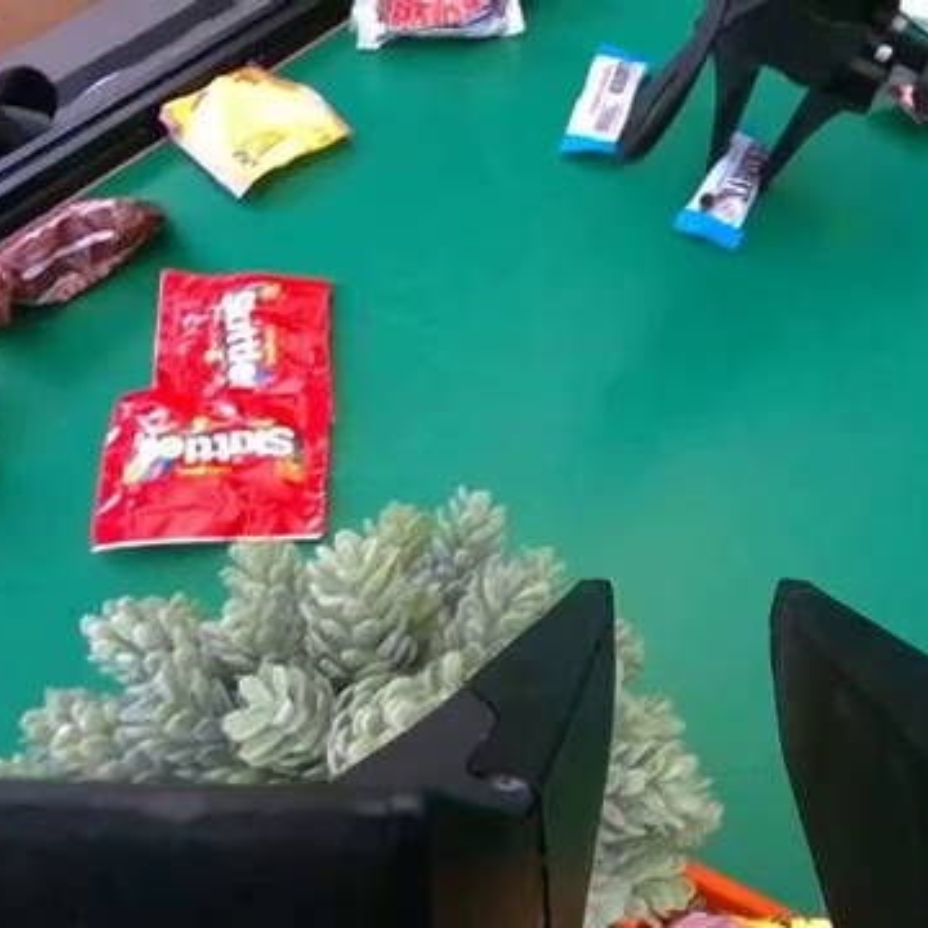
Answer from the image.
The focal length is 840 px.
Query: How wide does the hand have to open to take the red candy packet at 212,462? (Unit: metres) No need to be exact. Use a full sentence.
Result: To fit around the red candy packet at 212,462, the fingers should spread 0.08 metres.
Query: Judging from the image, how far is the yellow packet at 253,119 from the red candy packet at 212,462? (Unit: metres) No need to be exact. Use a full sentence.
Result: The segment joining the yellow packet at 253,119 and the red candy packet at 212,462 has a length of 0.20 metres.
Query: Which has the larger distance to the camera, the yellow packet at 253,119 or the red candy packet at 212,462? Use a full sentence.
Result: Between the red candy packet at 212,462 and the yellow packet at 253,119, the one that lies farther from the camera is the yellow packet.
